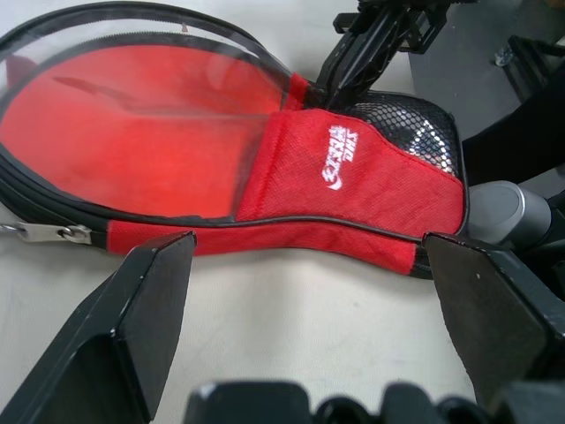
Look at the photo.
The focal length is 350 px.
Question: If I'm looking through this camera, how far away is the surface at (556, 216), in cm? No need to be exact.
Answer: 33 cm

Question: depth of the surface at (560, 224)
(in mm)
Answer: 324 mm

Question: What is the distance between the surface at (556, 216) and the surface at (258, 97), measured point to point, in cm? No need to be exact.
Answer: 30 cm

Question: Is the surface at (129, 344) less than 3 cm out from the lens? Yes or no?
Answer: No

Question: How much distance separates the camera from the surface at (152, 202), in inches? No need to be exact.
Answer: 7 in

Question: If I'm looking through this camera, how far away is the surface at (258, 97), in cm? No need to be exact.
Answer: 23 cm

